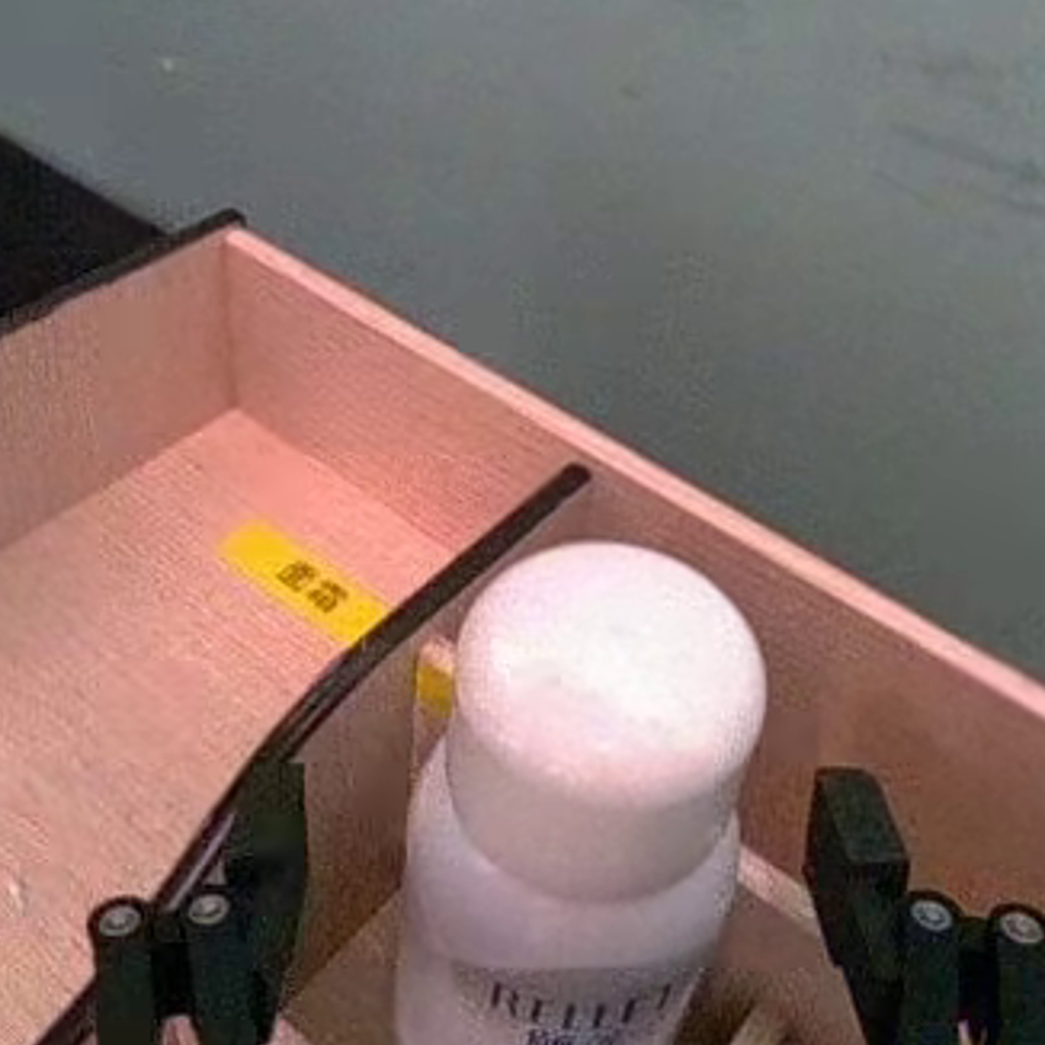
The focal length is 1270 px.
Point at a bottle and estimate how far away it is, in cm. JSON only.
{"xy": [568, 883], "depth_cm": 14.3}
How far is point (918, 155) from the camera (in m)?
0.31
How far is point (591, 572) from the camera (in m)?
0.15
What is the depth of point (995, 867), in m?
0.23
